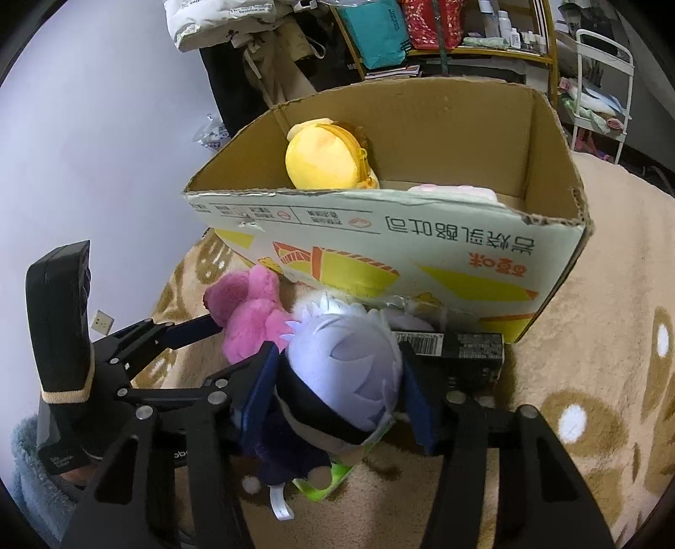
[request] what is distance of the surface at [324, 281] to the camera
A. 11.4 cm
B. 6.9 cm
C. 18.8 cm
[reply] C. 18.8 cm
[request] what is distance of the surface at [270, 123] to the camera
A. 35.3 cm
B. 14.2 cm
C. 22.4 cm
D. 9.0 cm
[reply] C. 22.4 cm
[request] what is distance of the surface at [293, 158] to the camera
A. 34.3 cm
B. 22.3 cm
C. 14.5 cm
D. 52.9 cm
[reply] B. 22.3 cm
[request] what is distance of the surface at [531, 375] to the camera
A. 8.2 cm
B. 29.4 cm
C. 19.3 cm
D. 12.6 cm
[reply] D. 12.6 cm
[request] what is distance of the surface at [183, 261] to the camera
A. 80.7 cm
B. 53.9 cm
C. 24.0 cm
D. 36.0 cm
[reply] D. 36.0 cm
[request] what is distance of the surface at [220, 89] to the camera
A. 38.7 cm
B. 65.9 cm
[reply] B. 65.9 cm
